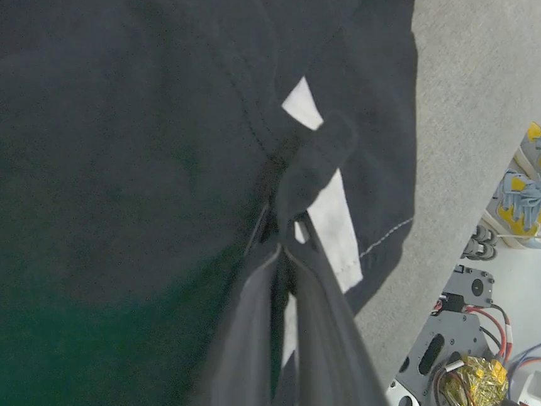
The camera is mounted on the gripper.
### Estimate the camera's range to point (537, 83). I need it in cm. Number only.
20.8

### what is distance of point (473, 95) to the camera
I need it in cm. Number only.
18.0

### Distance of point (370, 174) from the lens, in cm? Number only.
15.1

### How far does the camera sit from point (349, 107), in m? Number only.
0.150

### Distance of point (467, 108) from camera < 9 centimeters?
No.

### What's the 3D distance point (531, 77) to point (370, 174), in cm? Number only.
16.2

